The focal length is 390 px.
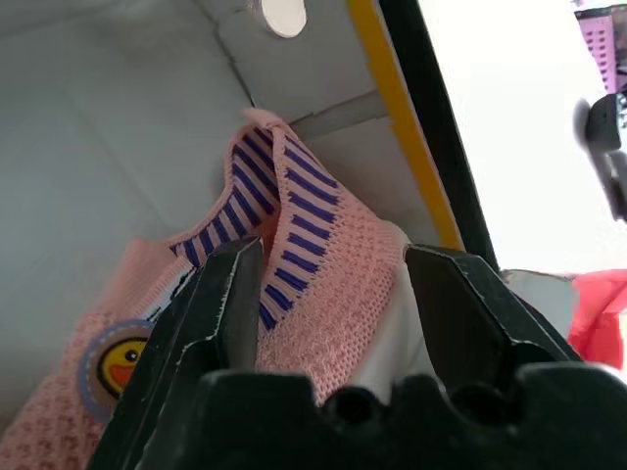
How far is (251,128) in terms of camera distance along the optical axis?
0.428ft

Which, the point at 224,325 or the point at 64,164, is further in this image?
the point at 64,164

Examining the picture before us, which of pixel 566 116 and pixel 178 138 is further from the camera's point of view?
pixel 566 116

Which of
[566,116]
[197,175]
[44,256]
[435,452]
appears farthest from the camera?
[566,116]

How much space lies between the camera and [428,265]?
102 mm

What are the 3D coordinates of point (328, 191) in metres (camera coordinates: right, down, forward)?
(0.007, -0.014, 0.128)

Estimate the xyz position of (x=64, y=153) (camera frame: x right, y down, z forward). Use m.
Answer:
(-0.068, -0.023, 0.106)

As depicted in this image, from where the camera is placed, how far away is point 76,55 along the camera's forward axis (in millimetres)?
113

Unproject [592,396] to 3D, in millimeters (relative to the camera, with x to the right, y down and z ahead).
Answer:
(40, 23, 54)

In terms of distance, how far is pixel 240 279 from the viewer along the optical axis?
83 millimetres

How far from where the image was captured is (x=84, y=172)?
109mm

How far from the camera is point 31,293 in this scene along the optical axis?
0.093 m

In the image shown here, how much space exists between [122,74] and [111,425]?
103 mm

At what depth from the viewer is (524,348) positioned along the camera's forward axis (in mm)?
61

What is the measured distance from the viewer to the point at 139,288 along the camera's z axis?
106 mm

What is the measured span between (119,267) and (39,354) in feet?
0.091

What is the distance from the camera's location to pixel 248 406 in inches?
2.19

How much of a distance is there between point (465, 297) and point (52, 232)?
10.1cm

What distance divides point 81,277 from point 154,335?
1.81 inches

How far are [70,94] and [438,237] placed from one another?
12.9 centimetres

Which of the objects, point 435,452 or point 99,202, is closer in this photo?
point 435,452

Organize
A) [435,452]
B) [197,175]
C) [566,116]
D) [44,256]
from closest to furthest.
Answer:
[435,452] < [44,256] < [197,175] < [566,116]

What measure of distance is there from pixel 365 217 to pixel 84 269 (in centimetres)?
8.5
